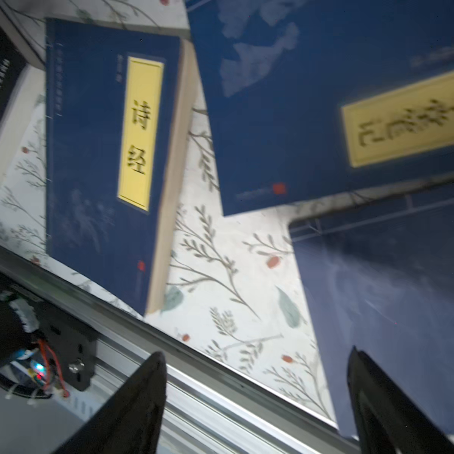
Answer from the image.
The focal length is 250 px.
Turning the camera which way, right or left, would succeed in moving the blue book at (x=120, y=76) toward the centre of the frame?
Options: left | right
left
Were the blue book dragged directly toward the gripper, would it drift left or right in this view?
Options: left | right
right
